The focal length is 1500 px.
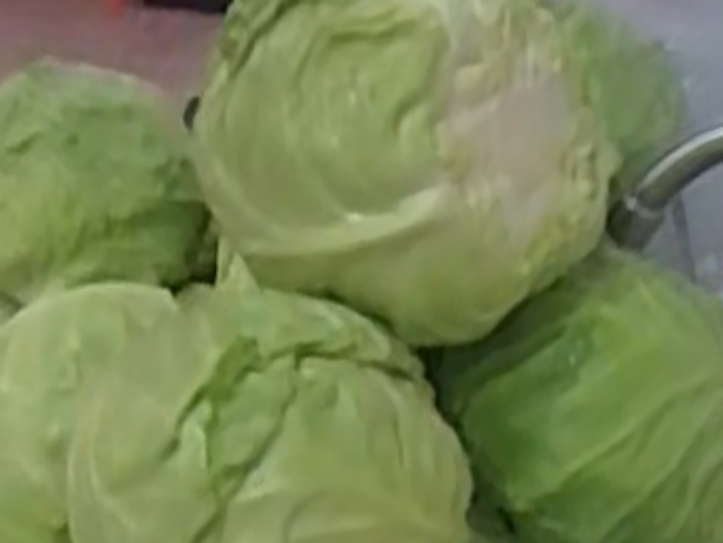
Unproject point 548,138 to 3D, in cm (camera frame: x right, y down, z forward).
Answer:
(6.6, -4.7, 53.4)

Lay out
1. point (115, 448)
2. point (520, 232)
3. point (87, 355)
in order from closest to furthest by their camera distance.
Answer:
point (115, 448) < point (520, 232) < point (87, 355)

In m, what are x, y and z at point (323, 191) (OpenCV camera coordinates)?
(-0.013, -0.028, 0.530)

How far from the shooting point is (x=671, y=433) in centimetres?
55.8

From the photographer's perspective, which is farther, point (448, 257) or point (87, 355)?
point (87, 355)

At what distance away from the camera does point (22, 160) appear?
73.2 centimetres

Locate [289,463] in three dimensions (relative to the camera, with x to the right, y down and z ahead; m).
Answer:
(-0.023, 0.062, 0.484)

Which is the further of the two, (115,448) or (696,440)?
(696,440)

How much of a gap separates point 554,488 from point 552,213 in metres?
0.103

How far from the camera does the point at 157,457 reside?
485mm

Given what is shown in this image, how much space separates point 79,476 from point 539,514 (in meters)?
0.180

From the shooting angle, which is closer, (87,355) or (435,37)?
(435,37)

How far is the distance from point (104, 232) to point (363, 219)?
0.801ft

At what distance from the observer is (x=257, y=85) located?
56.4cm

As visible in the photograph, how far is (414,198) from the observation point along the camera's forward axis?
0.510 metres

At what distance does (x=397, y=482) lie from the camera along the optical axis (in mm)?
486

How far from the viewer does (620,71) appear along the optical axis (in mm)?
686

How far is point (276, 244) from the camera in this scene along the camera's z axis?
0.546 metres

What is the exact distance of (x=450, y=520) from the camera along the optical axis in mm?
514

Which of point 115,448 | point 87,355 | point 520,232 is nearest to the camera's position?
point 115,448

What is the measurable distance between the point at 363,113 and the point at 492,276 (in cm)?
7.4

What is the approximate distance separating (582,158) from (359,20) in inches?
3.76

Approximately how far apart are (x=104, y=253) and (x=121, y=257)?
11mm
